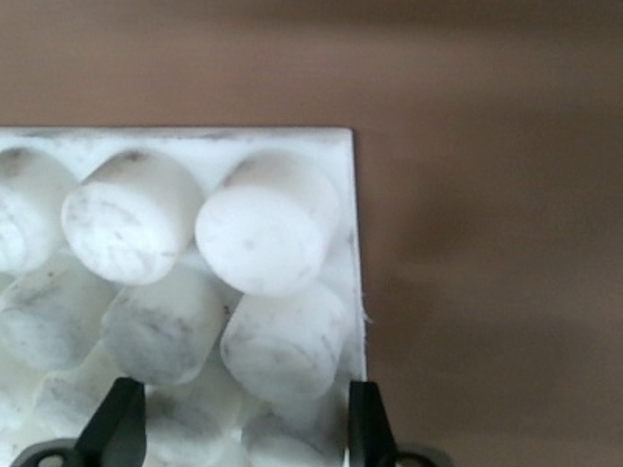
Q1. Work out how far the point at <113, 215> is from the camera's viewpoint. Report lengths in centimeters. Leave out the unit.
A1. 13.0

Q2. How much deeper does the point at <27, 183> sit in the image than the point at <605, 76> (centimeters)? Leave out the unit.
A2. 3.0

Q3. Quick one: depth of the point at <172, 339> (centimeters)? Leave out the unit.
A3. 14.5

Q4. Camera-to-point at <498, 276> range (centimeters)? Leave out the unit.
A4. 14.0

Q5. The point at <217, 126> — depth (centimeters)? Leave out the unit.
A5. 13.5

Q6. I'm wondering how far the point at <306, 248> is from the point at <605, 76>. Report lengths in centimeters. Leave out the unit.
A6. 6.6

